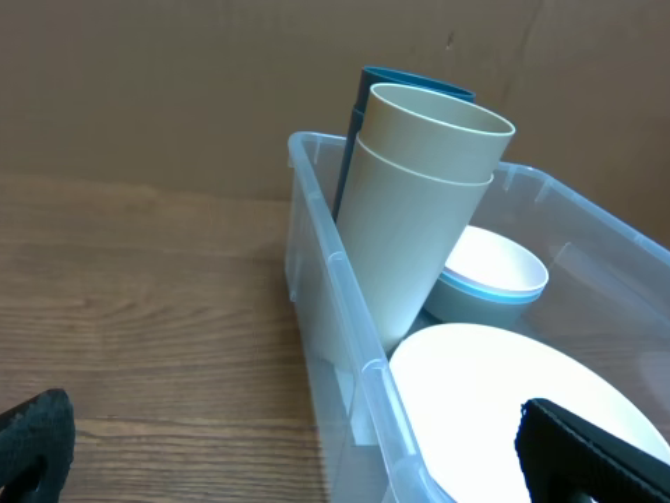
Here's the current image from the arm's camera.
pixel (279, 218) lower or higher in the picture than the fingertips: higher
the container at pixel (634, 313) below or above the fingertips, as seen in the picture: above
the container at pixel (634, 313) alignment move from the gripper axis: right: 0.26 m / down: 0.13 m
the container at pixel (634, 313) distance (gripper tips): 0.37 m
